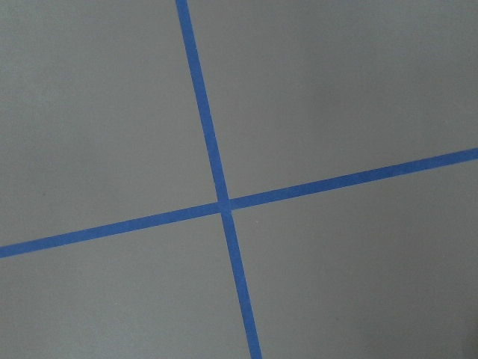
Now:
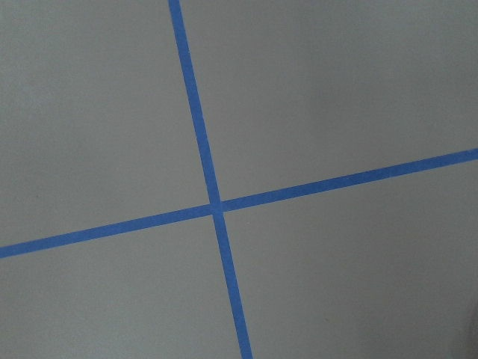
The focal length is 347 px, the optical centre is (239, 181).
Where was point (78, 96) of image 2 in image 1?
[84, 94]
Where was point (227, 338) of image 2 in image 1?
[235, 336]
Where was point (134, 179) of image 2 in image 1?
[141, 177]
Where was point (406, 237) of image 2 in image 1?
[414, 235]
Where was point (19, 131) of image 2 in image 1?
[25, 128]
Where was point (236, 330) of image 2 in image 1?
[244, 328]
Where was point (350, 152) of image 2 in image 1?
[358, 150]
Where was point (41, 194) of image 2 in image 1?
[47, 192]
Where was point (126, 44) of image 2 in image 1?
[133, 41]
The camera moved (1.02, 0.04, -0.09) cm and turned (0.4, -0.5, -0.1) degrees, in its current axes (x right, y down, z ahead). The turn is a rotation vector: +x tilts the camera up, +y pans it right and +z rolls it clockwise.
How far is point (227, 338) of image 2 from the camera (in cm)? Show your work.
Same point in image 1: (235, 336)
Lens distortion: small
With the camera's turn undone = (235, 336) rotated by (-0.4, 0.5, 0.1) degrees = (238, 339)
Shift in x = 238 − 227 = 11 px
Pixels from centre = 238 − 239 = -1 px
Depth = (focal length × move right − pixels from centre × move ahead) ÷ shift = (347 × 1.02 − (-1) × (-0.09)) ÷ 11 = (353.94 − 0.09) ÷ 11 = 353.85 ÷ 11 = 32.2 cm
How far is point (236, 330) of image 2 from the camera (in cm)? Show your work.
Same point in image 1: (244, 328)
Lens distortion: small
With the camera's turn undone = (244, 328) rotated by (-0.4, 0.5, 0.1) degrees = (247, 331)
Shift in x = 247 − 236 = 11 px
Pixels from centre = 247 − 239 = 8 px
Depth = (focal length × move right − pixels from centre × move ahead) ÷ shift = (347 × 1.02 − 8 × (-0.09)) ÷ 11 = (353.94 − (-0.72)) ÷ 11 = 354.66 ÷ 11 = 32.2 cm
